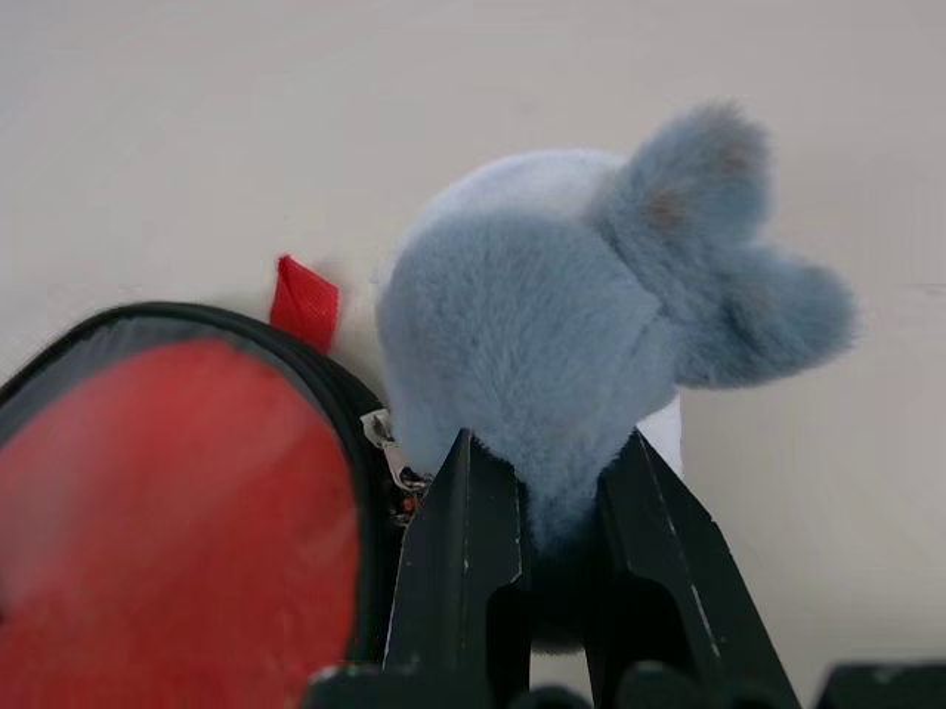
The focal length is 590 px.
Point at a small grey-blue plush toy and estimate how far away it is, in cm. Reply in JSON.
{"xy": [572, 284], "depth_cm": 7.1}
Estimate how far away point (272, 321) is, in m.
0.195
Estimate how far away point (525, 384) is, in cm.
7.1
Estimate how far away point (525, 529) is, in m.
0.065
